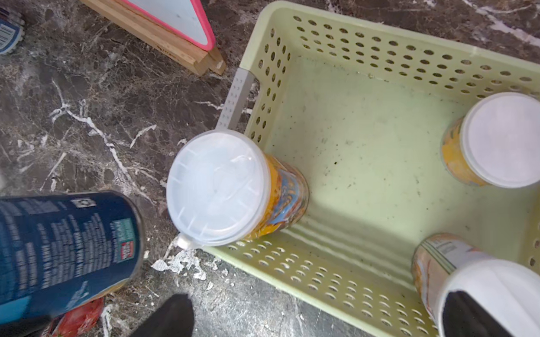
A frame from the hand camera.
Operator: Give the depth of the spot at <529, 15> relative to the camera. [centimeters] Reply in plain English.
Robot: The depth of the spot at <529, 15> is 24.9 centimetres.
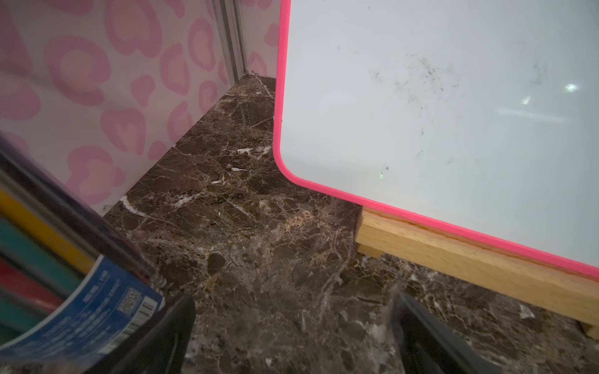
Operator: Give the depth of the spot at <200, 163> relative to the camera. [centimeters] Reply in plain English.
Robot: The depth of the spot at <200, 163> is 25.6 centimetres.
